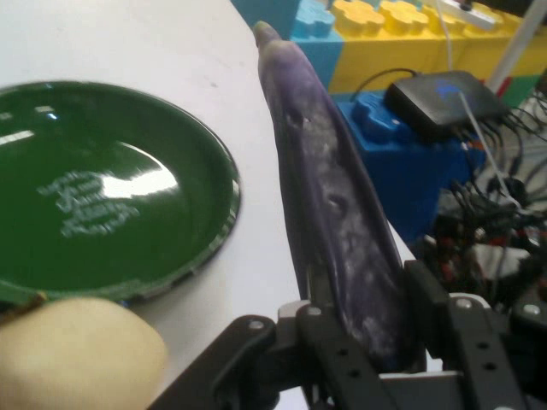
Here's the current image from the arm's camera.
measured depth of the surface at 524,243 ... 74.9 cm
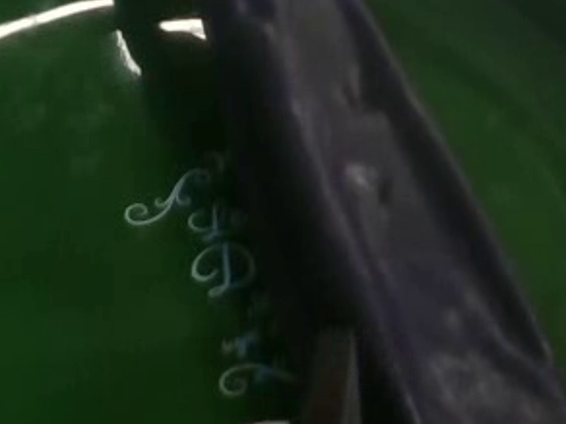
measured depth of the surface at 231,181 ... 26.2 cm
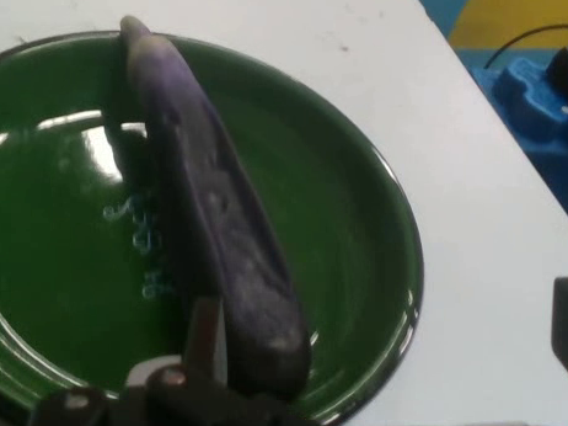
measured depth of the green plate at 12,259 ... 30.1 cm
